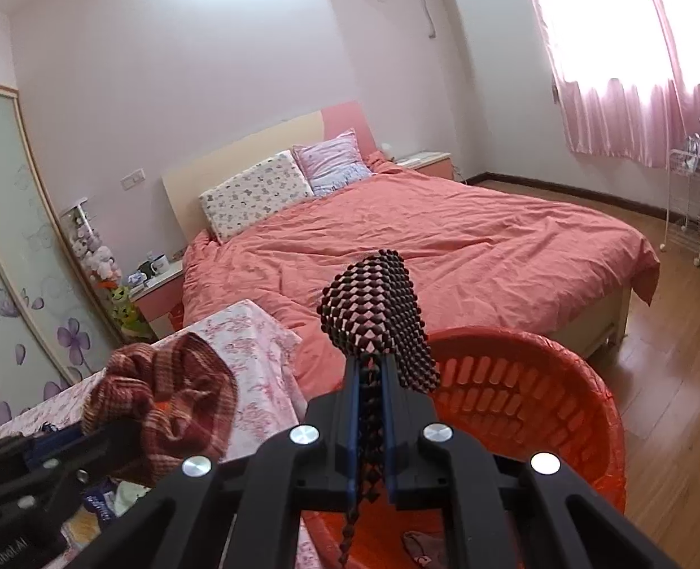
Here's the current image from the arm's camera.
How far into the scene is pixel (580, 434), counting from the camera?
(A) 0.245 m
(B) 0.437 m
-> A
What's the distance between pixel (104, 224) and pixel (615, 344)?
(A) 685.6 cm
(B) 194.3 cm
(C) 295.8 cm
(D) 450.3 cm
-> C
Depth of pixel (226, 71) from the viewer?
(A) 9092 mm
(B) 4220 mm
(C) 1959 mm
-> C
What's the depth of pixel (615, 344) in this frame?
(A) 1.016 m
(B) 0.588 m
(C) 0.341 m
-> A
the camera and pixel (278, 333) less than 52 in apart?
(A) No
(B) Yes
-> B
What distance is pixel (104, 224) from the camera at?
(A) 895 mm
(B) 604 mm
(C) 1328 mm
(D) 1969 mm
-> D
